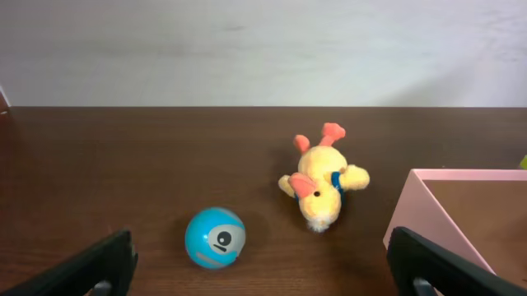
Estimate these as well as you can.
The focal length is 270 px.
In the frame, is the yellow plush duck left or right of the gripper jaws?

Right

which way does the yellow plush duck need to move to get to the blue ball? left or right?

Left

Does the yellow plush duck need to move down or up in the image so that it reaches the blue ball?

Down

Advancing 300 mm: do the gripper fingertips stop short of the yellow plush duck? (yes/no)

No

